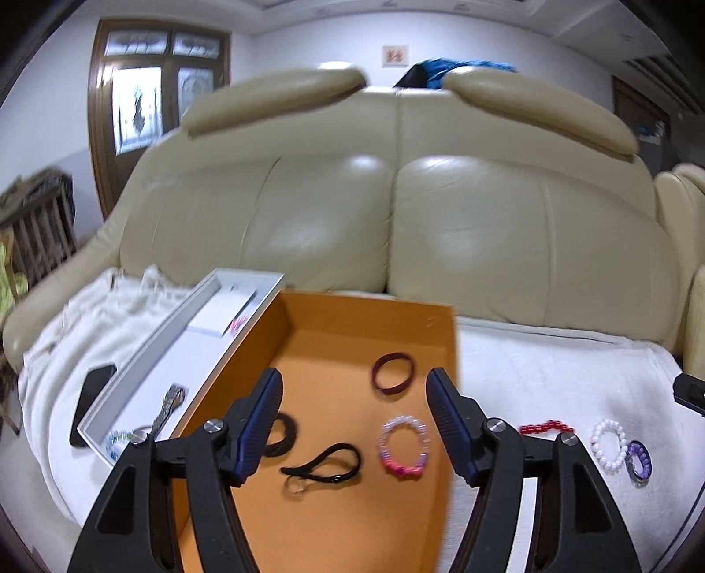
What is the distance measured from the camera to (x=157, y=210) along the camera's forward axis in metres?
0.50

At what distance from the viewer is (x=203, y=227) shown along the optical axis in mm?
449

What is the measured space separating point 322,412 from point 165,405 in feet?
0.59

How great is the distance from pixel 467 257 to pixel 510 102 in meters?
0.36

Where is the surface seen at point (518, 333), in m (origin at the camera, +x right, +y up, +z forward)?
(0.235, -0.043, 0.330)

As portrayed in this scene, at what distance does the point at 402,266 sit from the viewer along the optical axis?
40.3cm

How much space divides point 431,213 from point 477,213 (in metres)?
0.07

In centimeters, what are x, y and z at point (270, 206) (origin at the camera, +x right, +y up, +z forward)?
(-14.0, 16.6, 42.9)

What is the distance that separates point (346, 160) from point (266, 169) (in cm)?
15.8

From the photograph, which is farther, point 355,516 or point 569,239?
point 569,239

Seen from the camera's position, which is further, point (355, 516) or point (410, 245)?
point (410, 245)

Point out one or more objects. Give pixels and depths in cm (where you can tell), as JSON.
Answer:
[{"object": "orange box", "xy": [445, 351]}, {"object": "white blanket", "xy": [551, 366], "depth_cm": 26.8}, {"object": "red bead bracelet", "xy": [547, 426]}, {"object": "dark red band", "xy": [394, 373]}, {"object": "black hair tie", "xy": [282, 435]}, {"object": "ring", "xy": [324, 463]}]

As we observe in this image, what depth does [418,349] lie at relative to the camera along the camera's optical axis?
0.967ft

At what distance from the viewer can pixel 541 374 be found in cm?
25.9

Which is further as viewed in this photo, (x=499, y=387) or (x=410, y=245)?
(x=410, y=245)

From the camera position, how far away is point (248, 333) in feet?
0.83

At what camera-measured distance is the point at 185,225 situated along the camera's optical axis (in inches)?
18.16

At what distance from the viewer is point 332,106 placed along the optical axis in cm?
47.4
